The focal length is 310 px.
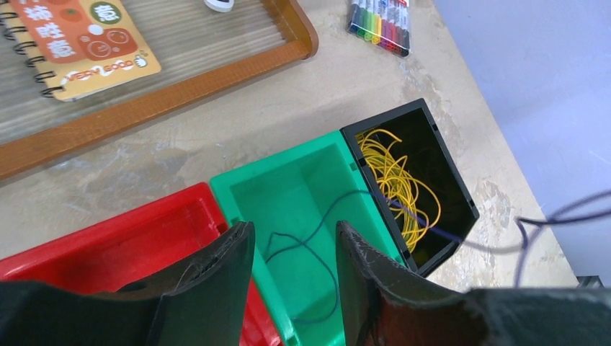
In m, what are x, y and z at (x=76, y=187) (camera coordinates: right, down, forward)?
(-0.185, 0.009, 0.242)

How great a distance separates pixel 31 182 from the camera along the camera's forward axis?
230 millimetres

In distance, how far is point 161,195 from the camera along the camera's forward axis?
10.53 inches

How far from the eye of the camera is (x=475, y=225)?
441mm

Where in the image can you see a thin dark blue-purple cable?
(304, 243)

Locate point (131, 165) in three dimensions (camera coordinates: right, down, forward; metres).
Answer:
(-0.153, -0.009, 0.263)

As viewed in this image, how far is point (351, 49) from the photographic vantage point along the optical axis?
41.3 centimetres

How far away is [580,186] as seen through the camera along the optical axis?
0.496m

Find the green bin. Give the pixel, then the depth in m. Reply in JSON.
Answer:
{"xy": [289, 187], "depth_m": 0.318}

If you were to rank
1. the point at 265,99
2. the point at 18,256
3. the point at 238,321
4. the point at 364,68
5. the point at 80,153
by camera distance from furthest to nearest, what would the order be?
1. the point at 364,68
2. the point at 265,99
3. the point at 80,153
4. the point at 18,256
5. the point at 238,321

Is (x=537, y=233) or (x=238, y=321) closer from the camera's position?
(x=238, y=321)

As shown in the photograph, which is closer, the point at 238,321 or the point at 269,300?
the point at 238,321

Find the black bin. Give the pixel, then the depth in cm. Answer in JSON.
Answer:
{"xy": [460, 195], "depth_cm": 32.8}

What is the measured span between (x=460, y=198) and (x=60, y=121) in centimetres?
37.5

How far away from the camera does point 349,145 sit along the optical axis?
27.1 centimetres

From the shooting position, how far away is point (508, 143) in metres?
0.537

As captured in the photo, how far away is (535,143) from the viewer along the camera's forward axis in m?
0.518

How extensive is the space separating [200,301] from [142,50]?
263 mm

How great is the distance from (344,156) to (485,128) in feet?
1.191

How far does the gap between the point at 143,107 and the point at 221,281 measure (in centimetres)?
22.2
